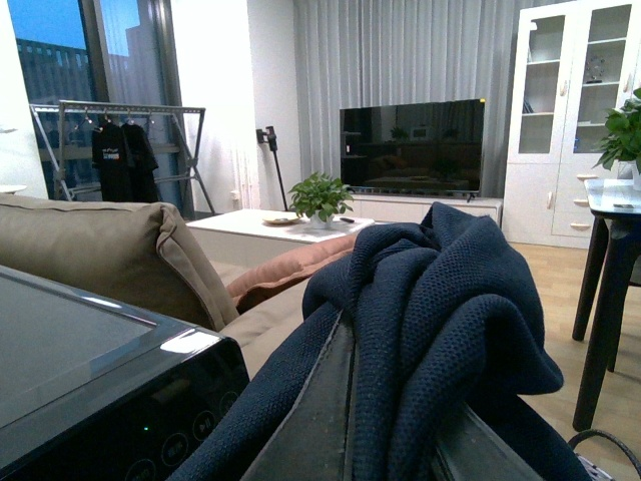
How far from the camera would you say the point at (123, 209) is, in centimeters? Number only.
67.3
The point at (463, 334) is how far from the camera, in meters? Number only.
0.068
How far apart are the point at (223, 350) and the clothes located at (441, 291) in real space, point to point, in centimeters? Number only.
25.0
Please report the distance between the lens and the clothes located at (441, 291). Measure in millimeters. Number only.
74
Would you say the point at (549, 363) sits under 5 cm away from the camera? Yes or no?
no
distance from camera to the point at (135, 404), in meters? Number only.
0.239
